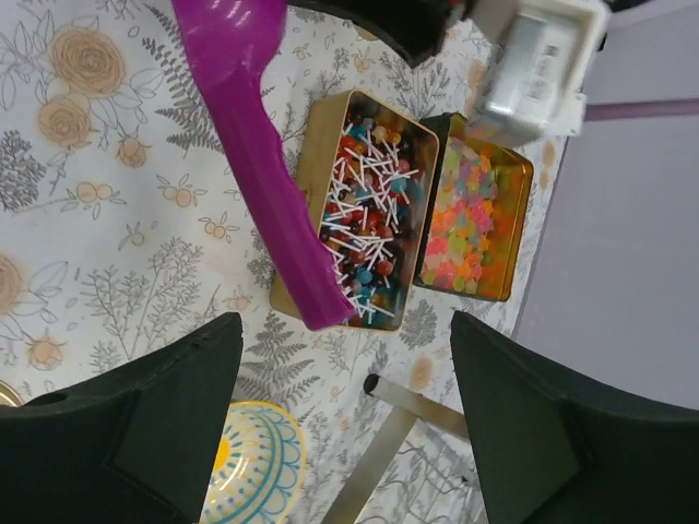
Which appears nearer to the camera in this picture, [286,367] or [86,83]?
[86,83]

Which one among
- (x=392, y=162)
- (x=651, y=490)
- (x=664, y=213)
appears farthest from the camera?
(x=664, y=213)

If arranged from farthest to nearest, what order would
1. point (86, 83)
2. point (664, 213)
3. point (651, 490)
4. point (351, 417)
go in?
point (664, 213) → point (351, 417) → point (86, 83) → point (651, 490)

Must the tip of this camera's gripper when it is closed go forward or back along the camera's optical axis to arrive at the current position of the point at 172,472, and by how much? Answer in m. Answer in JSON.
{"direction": "back", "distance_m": 0.058}

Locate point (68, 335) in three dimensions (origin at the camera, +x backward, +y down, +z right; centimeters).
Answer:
(-27.3, 4.4, -18.1)

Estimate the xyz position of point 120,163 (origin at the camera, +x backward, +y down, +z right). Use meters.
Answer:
(-0.280, -0.068, -0.151)

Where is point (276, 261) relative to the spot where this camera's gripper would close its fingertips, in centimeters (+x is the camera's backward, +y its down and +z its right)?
(-2.5, -2.1, -2.8)

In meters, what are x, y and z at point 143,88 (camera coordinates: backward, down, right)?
(-0.284, -0.119, -0.138)

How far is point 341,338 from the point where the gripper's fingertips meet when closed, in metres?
0.276

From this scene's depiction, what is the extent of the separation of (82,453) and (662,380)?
0.623 metres

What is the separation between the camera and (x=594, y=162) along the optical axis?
65.9 centimetres

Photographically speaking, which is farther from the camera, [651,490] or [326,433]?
[326,433]

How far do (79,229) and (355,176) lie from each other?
0.715 feet

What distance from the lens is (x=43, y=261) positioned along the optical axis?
0.853ft

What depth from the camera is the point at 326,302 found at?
17.5cm

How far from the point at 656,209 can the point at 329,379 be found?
1.644 ft

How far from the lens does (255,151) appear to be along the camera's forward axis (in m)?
0.170

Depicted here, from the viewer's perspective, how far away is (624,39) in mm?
689

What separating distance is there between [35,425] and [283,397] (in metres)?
0.347

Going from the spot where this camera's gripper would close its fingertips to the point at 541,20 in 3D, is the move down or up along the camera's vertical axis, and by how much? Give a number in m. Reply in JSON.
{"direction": "up", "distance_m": 0.105}

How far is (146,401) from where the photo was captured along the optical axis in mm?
80

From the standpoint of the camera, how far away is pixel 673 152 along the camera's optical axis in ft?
1.909

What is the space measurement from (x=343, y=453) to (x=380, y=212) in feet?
0.813

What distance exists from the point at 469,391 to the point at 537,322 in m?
0.576

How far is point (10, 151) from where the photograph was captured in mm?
244

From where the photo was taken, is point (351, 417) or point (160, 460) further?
point (351, 417)

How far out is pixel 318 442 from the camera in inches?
16.36
